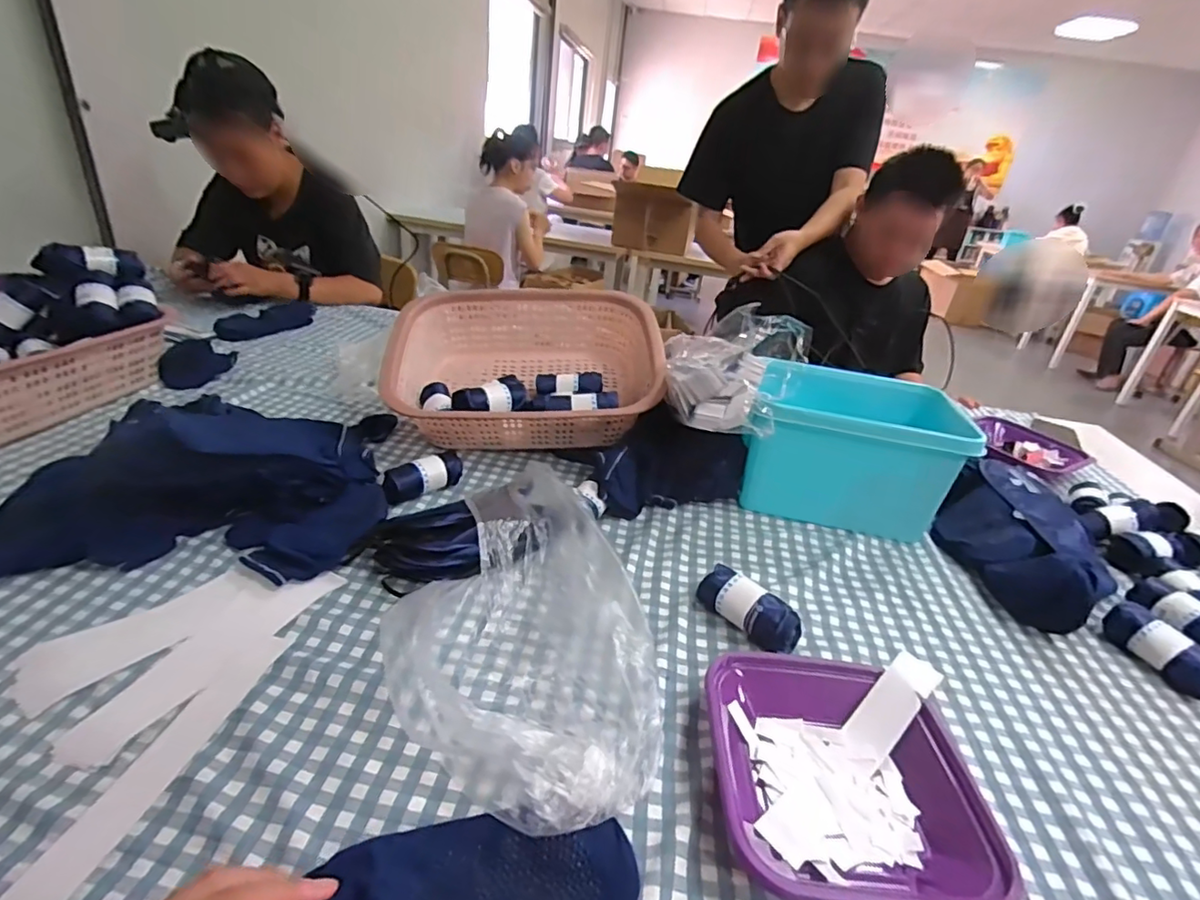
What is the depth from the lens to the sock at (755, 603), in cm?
54.9
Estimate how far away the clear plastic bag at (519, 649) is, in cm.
51.6
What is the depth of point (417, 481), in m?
0.672
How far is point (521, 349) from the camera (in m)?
0.779
